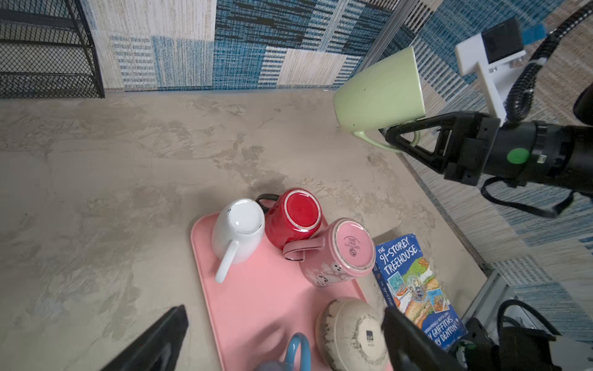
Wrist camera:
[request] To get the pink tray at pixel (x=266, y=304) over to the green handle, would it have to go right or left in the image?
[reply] right
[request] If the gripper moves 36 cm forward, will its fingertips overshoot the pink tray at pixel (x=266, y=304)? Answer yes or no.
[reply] yes
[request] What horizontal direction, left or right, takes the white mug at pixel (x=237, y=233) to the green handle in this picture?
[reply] right
